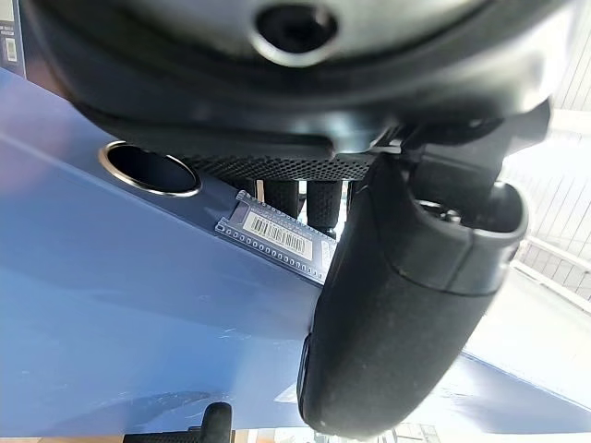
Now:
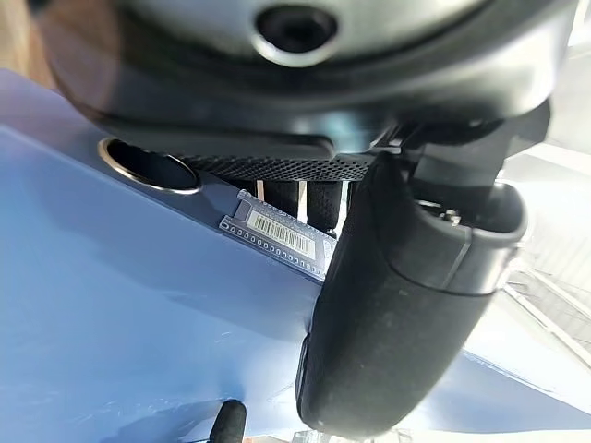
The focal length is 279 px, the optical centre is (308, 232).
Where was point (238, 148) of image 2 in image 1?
on the gripper
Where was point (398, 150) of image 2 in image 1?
on the gripper
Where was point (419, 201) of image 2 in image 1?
on the gripper
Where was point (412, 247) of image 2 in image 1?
on the gripper
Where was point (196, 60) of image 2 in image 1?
on the gripper
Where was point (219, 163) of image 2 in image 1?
on the gripper
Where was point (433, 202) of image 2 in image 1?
on the gripper
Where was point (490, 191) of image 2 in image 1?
on the gripper
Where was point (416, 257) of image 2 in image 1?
on the gripper
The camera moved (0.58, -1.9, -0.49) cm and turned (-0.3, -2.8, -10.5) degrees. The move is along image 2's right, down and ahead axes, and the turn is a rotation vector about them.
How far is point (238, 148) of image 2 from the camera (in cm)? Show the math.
Match in image 1: it moves with the camera, so can't triangulate
Depth by eye ≈ 6.2 cm
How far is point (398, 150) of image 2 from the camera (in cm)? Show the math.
Match in image 1: it moves with the camera, so can't triangulate
Depth by eye ≈ 6.2 cm
